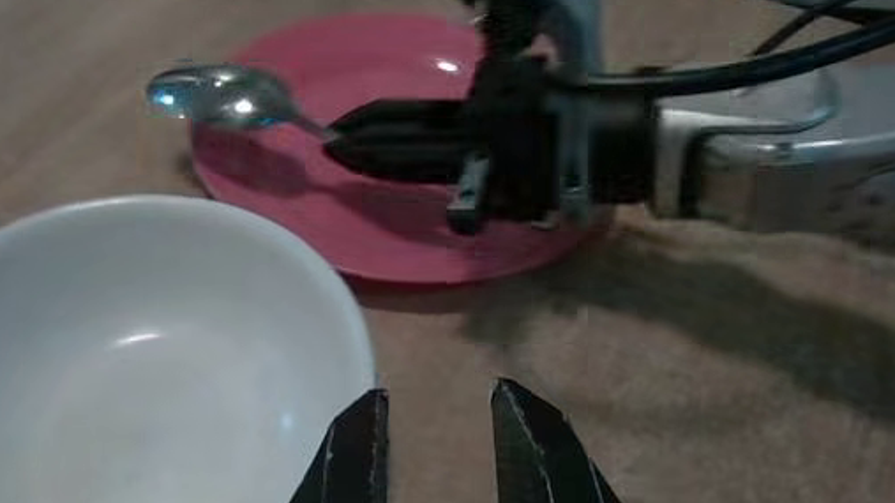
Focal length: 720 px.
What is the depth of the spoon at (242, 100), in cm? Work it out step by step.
Physical size ≈ 2.8 cm
Endpoints: (239, 130), (246, 67)
Apparent size = sqrt((246 - 239)^2 + (130 - 67)^2) = 63 px
Depth = focal length * physical size / apparent size = 720 * 2.8 / 63 = 32.0 cm
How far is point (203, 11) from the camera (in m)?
0.45
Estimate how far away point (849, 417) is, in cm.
29.1
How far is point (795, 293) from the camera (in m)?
0.33
